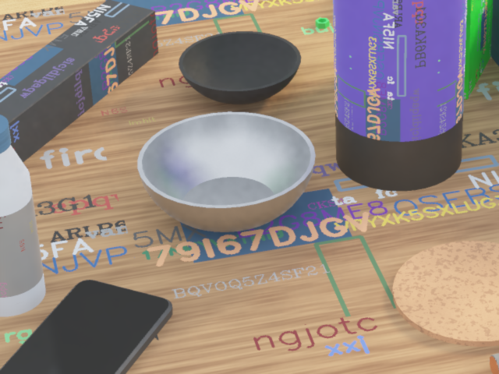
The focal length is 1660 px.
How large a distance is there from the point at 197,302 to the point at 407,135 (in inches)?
7.37

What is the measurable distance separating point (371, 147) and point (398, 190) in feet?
0.122

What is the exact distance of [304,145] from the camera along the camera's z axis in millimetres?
1118

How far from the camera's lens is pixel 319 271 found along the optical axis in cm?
106.0

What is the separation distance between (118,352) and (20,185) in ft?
0.379

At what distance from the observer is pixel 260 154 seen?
3.768ft

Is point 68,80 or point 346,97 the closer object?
point 346,97

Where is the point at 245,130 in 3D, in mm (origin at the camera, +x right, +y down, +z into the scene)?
(-3, -39, 1151)

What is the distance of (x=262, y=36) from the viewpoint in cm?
127.4

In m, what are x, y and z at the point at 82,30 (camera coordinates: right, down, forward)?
(-0.127, -0.119, 1.264)

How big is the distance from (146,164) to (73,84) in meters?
0.130

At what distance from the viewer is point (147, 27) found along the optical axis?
1.284 m

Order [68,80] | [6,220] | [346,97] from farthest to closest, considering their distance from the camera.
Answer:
[68,80] > [346,97] > [6,220]

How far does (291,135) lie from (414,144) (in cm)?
8.4

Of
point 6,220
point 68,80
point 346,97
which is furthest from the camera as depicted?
point 68,80

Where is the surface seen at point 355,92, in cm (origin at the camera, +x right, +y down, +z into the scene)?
(7.1, -6.3, 110.4)

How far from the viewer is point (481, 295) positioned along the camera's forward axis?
1.025 m

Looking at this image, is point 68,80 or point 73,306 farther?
point 68,80

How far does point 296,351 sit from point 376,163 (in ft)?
0.597

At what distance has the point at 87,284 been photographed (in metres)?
1.045

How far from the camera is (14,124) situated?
1161mm

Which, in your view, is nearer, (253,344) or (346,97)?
(253,344)

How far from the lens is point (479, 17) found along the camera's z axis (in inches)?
47.91
